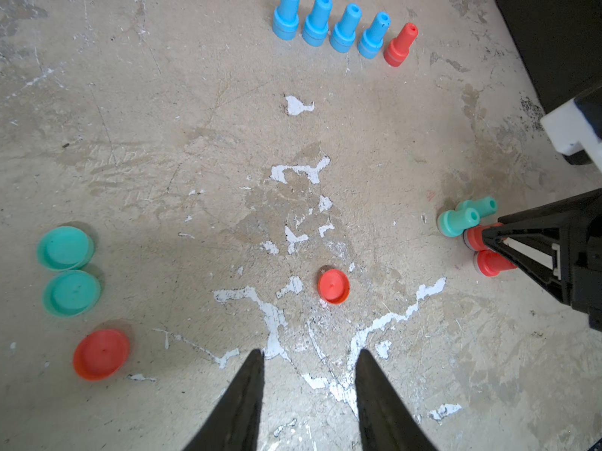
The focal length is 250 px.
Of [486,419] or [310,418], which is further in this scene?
[486,419]

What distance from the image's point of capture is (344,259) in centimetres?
22.4

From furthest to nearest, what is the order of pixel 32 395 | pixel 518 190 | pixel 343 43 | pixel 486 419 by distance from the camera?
pixel 518 190, pixel 343 43, pixel 486 419, pixel 32 395

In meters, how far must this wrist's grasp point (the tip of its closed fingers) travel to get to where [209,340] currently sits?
0.112

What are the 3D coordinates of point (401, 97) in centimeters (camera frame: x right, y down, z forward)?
(12.1, -14.4, 29.6)

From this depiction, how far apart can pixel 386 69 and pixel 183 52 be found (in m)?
0.224

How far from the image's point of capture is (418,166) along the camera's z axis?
277 mm

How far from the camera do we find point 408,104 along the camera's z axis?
0.297m

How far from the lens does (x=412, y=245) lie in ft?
0.814

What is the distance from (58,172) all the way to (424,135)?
33.9 cm

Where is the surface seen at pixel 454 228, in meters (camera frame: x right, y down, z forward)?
(0.155, 0.003, 0.249)

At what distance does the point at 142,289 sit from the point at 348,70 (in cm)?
28.2

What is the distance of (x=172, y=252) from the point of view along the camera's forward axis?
0.617ft

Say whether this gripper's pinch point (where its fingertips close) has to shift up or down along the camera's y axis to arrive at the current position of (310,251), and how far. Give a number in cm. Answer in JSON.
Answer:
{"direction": "up", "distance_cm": 2.9}

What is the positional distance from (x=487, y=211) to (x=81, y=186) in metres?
0.343

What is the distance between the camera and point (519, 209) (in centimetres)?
30.8

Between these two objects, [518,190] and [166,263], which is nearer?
[166,263]

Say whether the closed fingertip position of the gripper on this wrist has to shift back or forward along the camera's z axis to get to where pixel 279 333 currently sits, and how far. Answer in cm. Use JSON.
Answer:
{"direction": "forward", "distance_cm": 9.9}

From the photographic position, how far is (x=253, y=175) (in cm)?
22.0

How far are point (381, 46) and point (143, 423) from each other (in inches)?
15.10

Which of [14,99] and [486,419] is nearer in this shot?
[14,99]

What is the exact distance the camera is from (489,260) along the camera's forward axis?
251 millimetres

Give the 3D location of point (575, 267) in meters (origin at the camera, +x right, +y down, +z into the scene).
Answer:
(0.184, 0.026, 0.161)

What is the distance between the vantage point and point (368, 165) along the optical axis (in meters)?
0.257

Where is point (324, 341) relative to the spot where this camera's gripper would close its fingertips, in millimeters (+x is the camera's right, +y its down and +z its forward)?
(15, 38, 106)

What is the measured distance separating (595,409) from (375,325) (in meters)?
0.282

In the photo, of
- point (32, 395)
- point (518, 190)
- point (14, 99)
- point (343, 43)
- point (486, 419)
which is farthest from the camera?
point (518, 190)
